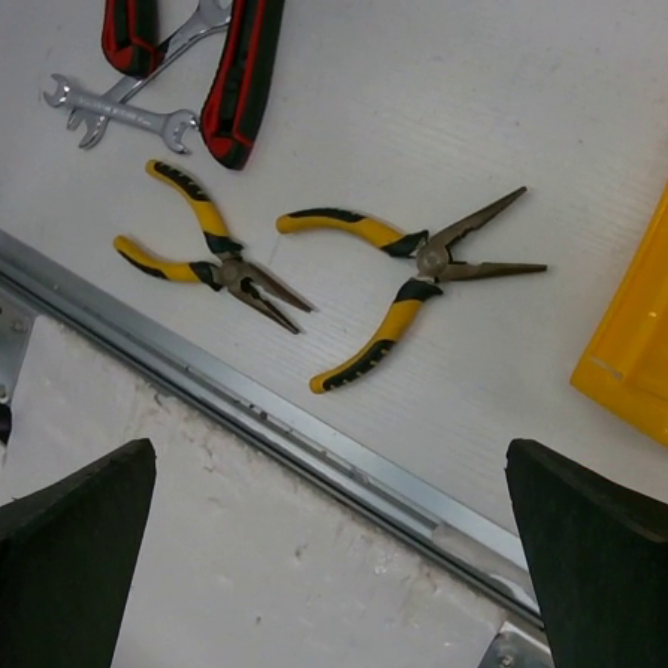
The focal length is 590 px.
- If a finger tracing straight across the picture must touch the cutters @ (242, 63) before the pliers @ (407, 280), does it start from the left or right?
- Left.
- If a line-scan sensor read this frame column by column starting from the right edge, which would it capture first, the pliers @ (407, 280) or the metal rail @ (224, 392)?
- The pliers.
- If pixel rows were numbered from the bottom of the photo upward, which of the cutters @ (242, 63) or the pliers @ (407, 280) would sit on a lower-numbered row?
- The pliers.
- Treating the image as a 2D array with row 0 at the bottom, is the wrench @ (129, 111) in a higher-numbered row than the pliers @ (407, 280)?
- Yes.
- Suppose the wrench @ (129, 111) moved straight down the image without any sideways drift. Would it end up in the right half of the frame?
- No.
